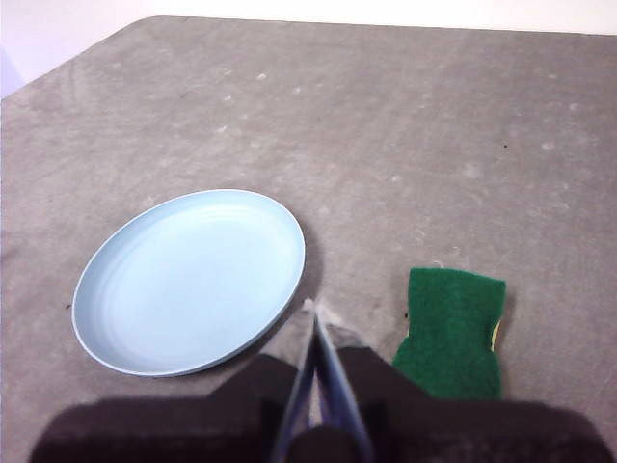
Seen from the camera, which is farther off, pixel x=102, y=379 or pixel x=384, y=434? pixel x=102, y=379
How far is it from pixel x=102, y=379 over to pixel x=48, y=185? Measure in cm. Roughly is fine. 31 cm
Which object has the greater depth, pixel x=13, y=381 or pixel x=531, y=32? pixel x=531, y=32
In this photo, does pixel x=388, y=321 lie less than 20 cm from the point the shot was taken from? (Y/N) N
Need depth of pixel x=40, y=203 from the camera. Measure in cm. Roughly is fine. 52 cm
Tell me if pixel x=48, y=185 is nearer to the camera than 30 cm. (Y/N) N
